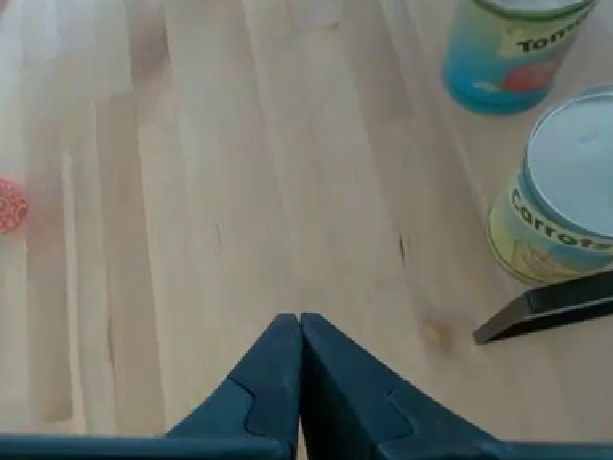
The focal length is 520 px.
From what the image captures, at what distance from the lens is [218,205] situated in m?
0.512

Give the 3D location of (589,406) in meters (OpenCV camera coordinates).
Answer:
(0.215, 0.135, 0.416)

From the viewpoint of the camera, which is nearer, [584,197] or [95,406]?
[584,197]

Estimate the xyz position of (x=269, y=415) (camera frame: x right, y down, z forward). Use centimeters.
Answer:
(-0.5, 2.3, 6.2)

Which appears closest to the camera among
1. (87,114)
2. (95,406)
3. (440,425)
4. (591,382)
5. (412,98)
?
(440,425)

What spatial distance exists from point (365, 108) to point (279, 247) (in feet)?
0.530

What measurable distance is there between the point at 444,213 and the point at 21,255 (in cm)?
43.4

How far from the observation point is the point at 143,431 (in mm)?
455

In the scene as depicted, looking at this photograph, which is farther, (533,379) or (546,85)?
(533,379)

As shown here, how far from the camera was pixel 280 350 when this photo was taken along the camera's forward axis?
0.084 m

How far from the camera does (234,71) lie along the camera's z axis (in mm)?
556

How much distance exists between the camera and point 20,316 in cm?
50.6

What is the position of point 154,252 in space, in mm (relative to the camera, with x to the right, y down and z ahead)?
(-154, 23, 507)

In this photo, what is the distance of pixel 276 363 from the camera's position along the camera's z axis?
7.9 centimetres

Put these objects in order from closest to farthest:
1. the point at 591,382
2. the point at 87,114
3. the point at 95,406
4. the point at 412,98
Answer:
1. the point at 591,382
2. the point at 95,406
3. the point at 412,98
4. the point at 87,114

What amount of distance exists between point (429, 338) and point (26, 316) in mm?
397

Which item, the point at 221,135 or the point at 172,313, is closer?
the point at 172,313

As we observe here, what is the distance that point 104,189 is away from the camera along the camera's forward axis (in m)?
0.536

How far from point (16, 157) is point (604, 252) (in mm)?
576

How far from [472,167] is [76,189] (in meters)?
0.411

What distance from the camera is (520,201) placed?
248 millimetres

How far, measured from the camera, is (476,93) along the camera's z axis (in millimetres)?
309

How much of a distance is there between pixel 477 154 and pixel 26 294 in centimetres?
45.2
